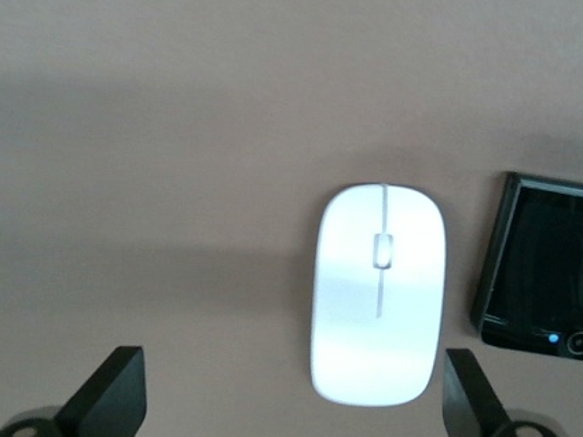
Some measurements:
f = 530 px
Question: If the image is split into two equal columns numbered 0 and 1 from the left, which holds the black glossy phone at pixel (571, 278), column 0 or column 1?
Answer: column 1

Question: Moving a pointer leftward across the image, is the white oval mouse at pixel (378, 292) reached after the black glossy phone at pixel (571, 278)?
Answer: yes

